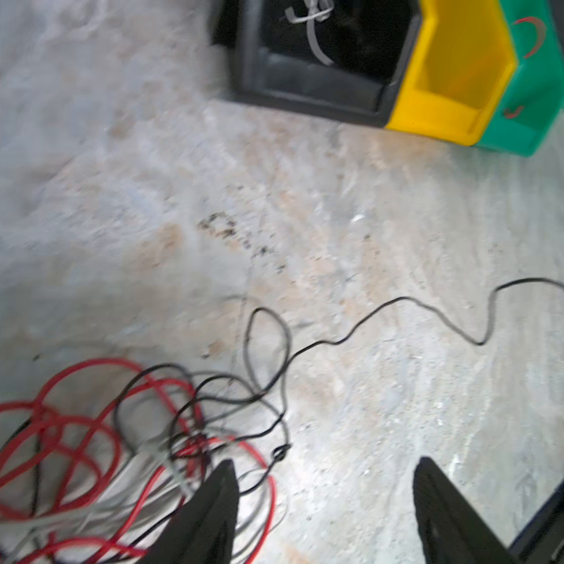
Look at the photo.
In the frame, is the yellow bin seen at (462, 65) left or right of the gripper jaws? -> right
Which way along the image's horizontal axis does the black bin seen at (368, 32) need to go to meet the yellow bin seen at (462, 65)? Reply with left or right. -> right
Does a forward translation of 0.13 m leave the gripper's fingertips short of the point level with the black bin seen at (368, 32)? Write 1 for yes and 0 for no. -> 1
